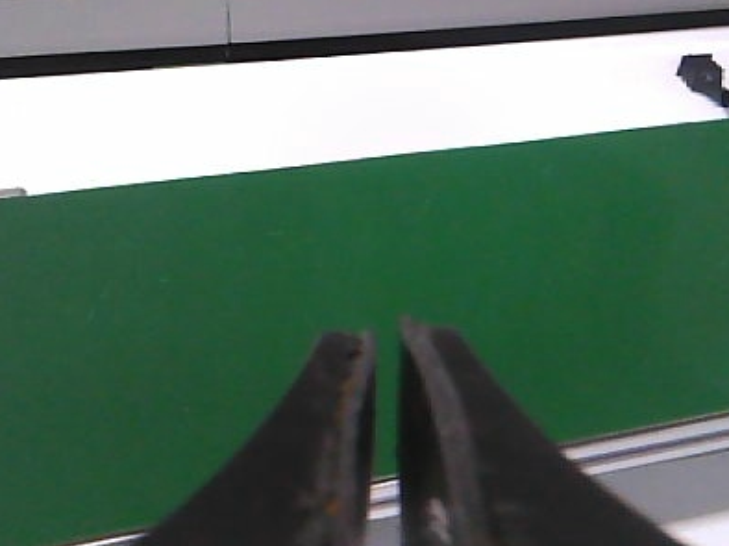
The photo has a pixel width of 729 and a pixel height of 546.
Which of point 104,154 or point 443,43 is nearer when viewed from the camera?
point 104,154

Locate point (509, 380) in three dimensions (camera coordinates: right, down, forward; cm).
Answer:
(5.1, 3.7, 32.5)

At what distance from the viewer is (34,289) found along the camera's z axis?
1.113 feet

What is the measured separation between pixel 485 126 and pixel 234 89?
0.151 meters

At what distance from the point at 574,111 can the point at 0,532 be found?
39.6cm

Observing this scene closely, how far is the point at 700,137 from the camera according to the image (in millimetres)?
428

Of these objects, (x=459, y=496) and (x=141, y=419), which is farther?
(x=141, y=419)

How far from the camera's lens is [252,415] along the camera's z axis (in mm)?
310

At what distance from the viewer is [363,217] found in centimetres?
37.6

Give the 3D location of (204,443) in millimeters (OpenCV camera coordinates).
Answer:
(-51, 54, 302)

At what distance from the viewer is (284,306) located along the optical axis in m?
0.342

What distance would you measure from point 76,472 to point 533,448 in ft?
0.779

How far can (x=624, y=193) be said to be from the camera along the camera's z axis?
39.7 centimetres

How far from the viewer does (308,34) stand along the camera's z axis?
22.45 inches

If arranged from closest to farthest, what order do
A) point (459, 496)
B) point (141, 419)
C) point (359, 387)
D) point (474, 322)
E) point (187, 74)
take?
point (459, 496) → point (359, 387) → point (141, 419) → point (474, 322) → point (187, 74)

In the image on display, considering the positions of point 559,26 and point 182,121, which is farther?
point 559,26

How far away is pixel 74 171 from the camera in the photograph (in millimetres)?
480

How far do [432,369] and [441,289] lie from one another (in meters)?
0.254

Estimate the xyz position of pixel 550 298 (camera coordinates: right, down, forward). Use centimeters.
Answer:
(7.2, 1.0, 35.2)

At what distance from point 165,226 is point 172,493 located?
0.116 m

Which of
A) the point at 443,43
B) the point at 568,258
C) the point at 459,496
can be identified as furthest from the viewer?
the point at 443,43

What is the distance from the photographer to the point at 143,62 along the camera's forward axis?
1.842 feet

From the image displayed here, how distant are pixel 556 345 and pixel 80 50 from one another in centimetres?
35.4
